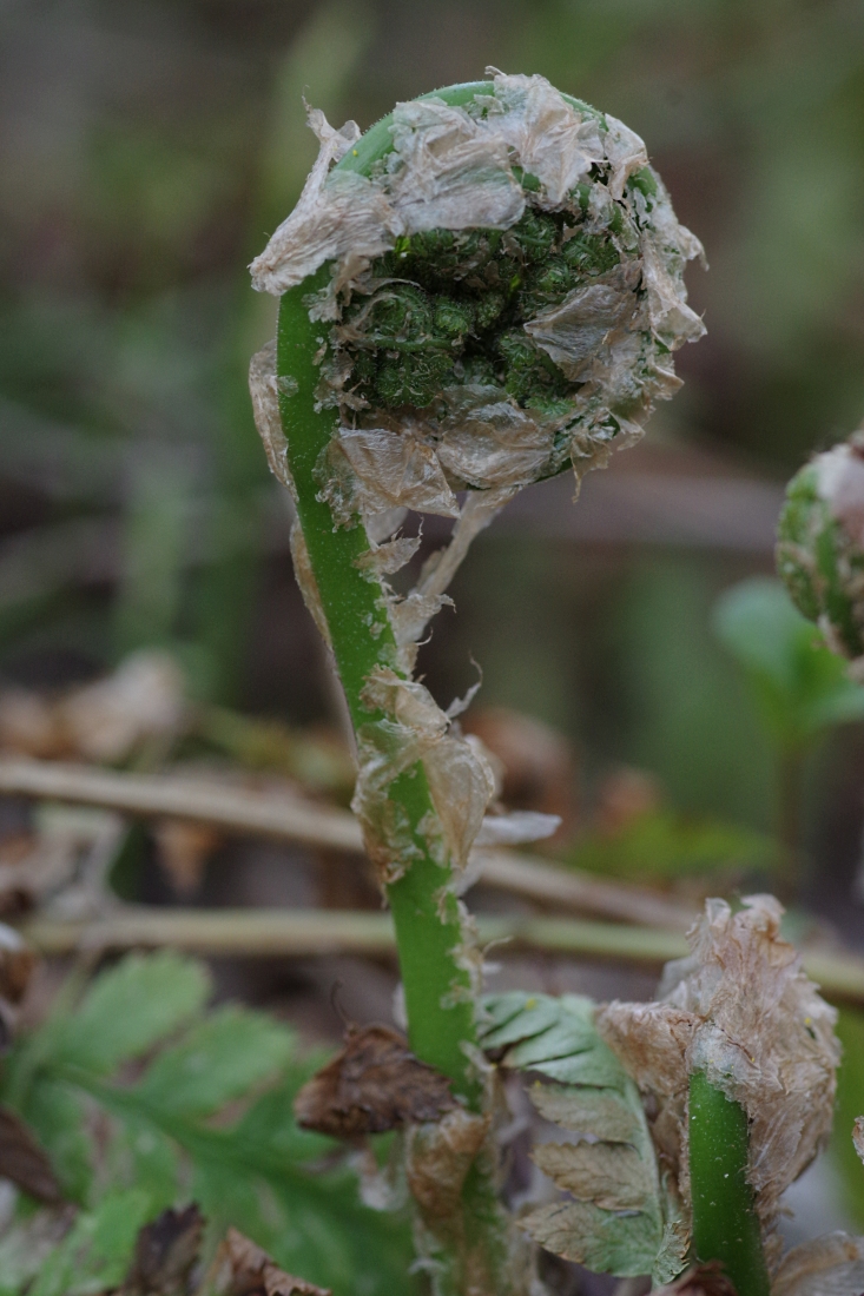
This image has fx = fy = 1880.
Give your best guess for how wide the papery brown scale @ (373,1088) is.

0.007 metres

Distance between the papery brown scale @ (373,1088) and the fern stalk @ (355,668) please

0.028 metres

